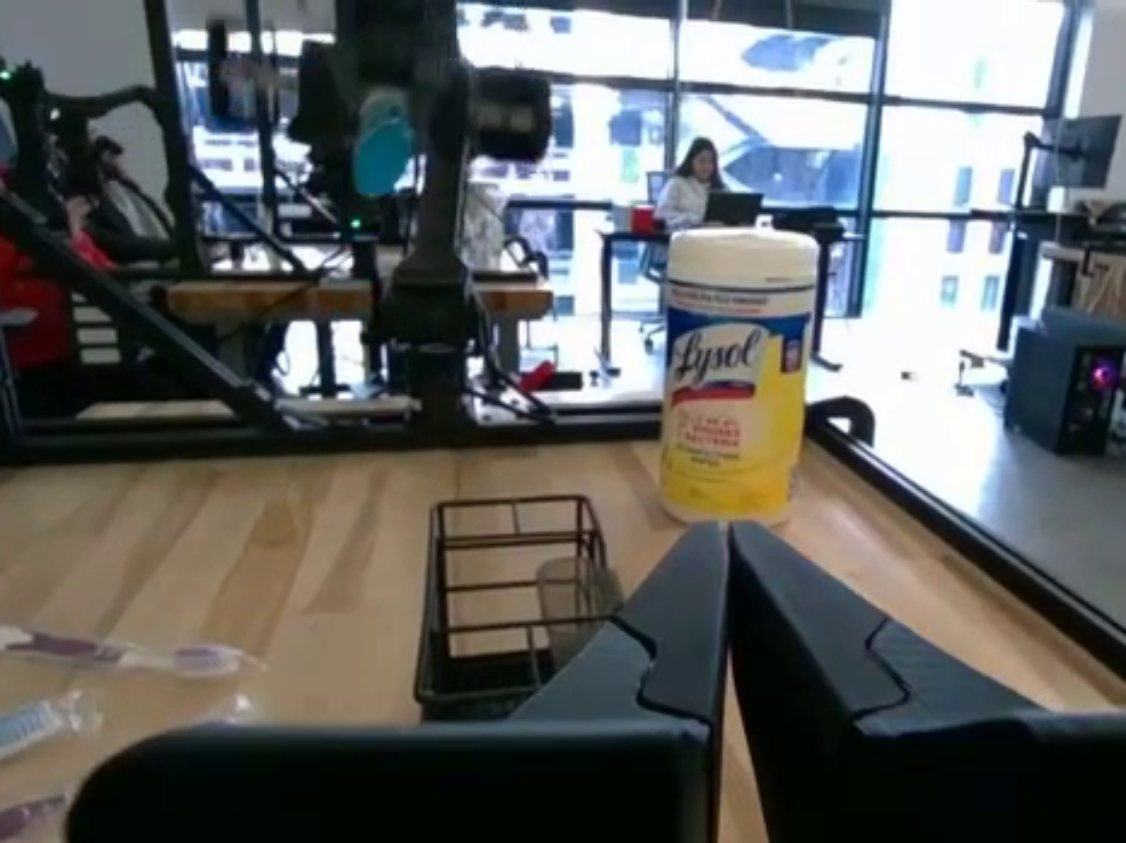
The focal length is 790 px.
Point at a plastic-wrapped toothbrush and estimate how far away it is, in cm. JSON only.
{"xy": [199, 663], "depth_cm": 39.7}
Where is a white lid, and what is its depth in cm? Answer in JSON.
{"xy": [747, 257], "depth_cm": 51.6}
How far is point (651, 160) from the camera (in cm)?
405.7
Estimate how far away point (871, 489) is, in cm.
65.6
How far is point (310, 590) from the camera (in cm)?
47.2
